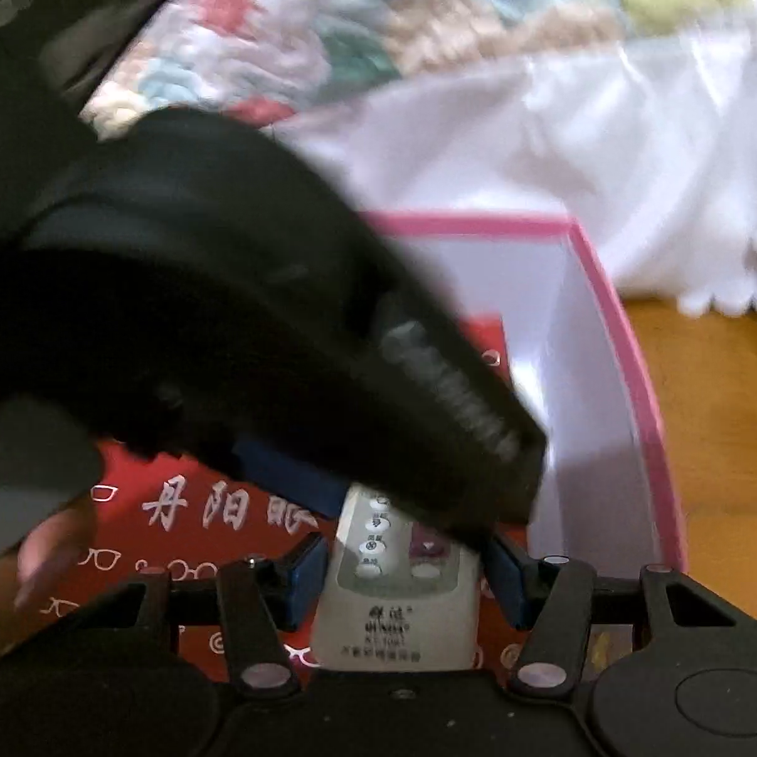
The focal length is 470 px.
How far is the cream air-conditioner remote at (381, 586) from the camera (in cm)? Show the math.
Real size ~ 4.2 cm
Endpoints: (328, 573), (478, 611)
Size in pixels = sqrt((478 - 328)**2 + (611 - 573)**2) = 155 px
Depth = focal length * real size / size in pixels = 470 * 4.2 / 155 = 12.7 cm
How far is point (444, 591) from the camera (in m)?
0.12
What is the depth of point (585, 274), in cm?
20.0
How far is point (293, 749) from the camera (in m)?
0.04
